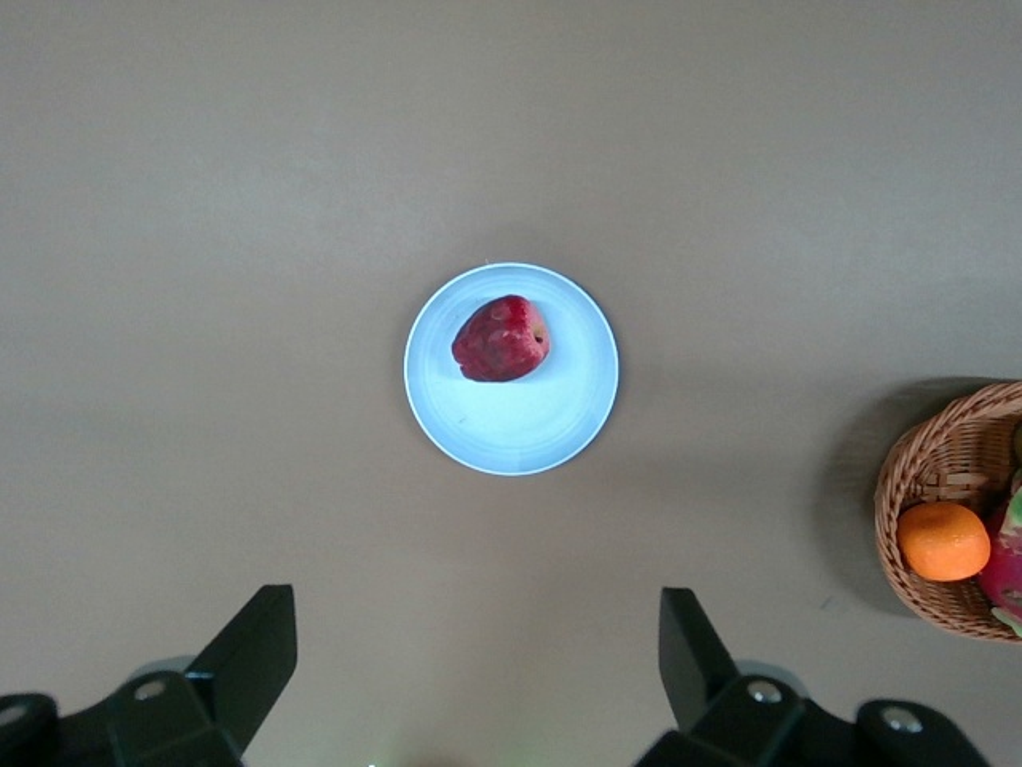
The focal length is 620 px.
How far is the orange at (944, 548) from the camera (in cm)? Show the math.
True size ~ 6.8 cm
Edge pixels: (937, 503), (950, 580)
Apparent size = sqrt((950 - 937)**2 + (580 - 503)**2) = 78 px
Distance from the camera = focal length * true size / apparent size = 620 * 6.8 / 78 = 54.1 cm
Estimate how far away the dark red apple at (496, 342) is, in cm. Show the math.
True size ~ 8.5 cm
Edge pixels: (458, 362), (544, 319)
Apparent size = sqrt((544 - 458)**2 + (362 - 319)**2) = 96 px
Distance from the camera = focal length * true size / apparent size = 620 * 8.5 / 96 = 54.9 cm
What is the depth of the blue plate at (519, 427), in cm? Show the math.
True size ~ 19.9 cm
Edge pixels: (404, 369), (617, 369)
Apparent size = 617 - 404 = 213 px
Distance from the camera = focal length * true size / apparent size = 620 * 19.9 / 213 = 57.9 cm
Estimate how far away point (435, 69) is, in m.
0.555
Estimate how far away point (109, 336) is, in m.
0.604
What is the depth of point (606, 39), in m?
0.548
